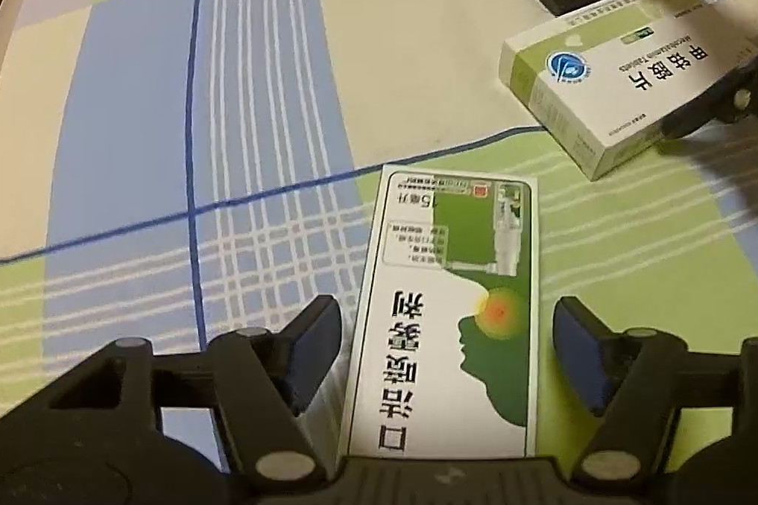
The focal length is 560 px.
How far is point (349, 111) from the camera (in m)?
0.245
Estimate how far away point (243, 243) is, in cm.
20.6
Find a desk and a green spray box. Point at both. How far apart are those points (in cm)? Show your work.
Desk: at (165, 115), depth ≈ 24.0 cm
Green spray box: at (455, 323), depth ≈ 18.8 cm
Gap in the image plane ≈ 15.9 cm
Depth gap = 24.0 - 18.8 = 5.2 cm
Distance = √(gap in the image plane² + depth gap²) = √(15.9² + 5.2²) = 16.7 cm
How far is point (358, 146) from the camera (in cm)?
23.4
